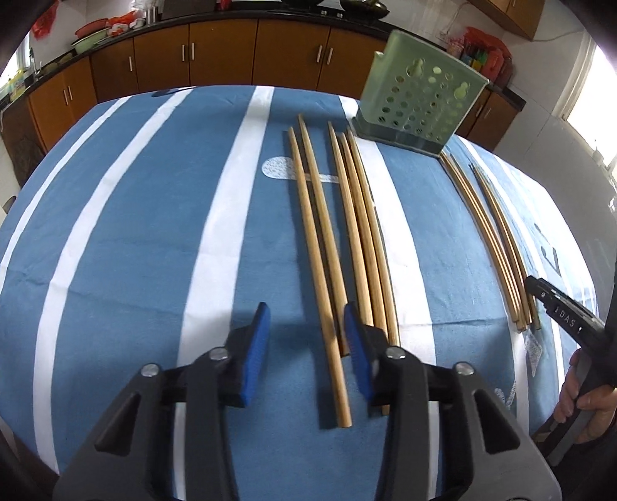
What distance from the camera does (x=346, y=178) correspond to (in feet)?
0.661

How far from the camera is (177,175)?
177 millimetres

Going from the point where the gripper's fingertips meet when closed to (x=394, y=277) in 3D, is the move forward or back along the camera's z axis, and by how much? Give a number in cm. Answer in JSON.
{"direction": "forward", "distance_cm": 3.1}

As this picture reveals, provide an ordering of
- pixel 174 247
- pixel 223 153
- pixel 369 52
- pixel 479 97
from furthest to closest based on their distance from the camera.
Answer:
pixel 479 97 > pixel 369 52 > pixel 223 153 > pixel 174 247

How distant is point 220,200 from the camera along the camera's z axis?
170 millimetres

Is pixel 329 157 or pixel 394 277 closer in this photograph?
pixel 394 277

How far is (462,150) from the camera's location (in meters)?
0.334

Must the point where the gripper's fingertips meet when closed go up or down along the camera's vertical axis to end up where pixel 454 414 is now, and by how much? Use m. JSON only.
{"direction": "down", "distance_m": 0.016}

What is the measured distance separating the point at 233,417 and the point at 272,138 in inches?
9.54

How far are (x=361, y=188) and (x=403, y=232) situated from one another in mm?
54

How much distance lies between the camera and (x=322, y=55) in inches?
38.19

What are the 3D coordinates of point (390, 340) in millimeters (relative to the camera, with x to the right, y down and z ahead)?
(50, 54, 131)

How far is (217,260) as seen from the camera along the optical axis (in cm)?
14.4

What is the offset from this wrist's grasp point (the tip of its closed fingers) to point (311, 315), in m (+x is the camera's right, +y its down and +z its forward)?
(0.002, 0.003, 0.006)

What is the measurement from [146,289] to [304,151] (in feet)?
0.613

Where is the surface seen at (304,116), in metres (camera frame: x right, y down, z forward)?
(-0.004, -0.172, 0.267)

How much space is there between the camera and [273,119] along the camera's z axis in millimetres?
250

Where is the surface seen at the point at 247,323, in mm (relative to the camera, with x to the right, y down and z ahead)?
(-34, 41, 126)

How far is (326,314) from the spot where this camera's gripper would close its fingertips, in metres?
0.011

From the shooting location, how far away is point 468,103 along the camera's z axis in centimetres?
19.9

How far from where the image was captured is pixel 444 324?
0.147m

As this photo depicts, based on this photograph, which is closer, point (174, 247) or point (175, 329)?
point (175, 329)

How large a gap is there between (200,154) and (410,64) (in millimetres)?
232

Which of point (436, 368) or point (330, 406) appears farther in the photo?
point (330, 406)

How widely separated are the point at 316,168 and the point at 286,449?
0.686 feet

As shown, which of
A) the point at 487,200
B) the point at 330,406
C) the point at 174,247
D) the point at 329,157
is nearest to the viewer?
the point at 330,406

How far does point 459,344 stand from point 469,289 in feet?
0.174
